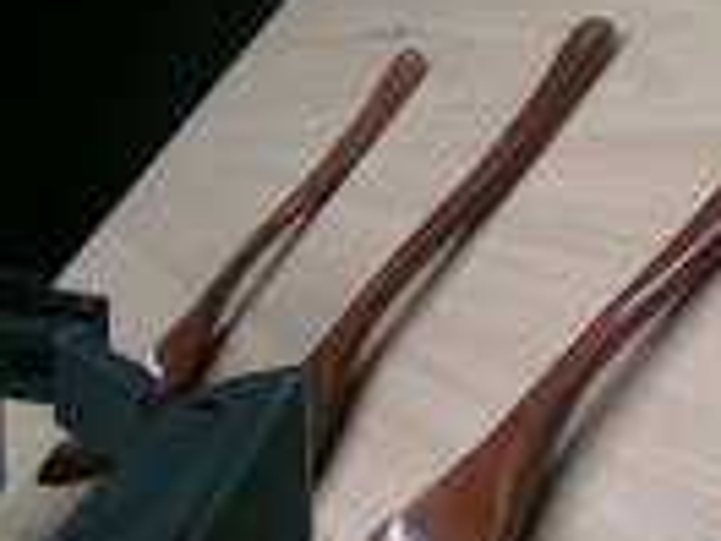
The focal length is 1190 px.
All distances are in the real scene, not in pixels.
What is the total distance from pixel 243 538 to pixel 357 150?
0.322 m

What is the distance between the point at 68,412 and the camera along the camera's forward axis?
0.999 ft

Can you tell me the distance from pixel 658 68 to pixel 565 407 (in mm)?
113

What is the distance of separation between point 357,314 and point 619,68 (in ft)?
0.302

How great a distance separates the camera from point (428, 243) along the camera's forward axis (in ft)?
1.001

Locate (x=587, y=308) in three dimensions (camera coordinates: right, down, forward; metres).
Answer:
(0.047, 0.008, 0.243)

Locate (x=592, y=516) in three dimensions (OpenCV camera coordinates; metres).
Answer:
(0.040, 0.043, 0.200)

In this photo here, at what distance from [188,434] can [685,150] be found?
18.6 cm

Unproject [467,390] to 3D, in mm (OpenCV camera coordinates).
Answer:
(24, 26, 258)

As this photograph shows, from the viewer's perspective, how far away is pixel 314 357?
301 mm

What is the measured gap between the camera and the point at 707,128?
0.253m

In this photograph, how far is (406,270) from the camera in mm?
305

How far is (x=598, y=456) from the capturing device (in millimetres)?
209

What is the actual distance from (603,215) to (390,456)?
71 millimetres

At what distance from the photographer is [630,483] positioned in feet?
0.649

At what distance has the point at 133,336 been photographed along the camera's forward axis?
461 mm

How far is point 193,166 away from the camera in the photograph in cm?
56.0
